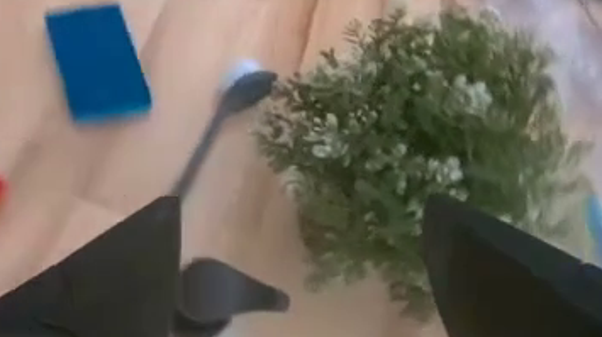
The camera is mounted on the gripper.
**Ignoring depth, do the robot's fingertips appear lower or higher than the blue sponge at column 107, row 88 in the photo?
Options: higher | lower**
lower

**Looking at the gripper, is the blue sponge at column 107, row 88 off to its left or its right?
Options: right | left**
left

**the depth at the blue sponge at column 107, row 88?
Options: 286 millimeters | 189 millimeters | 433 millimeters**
433 millimeters

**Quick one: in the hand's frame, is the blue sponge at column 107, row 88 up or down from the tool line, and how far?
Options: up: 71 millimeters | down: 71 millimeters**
down: 71 millimeters

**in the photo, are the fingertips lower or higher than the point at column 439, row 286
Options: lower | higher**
higher

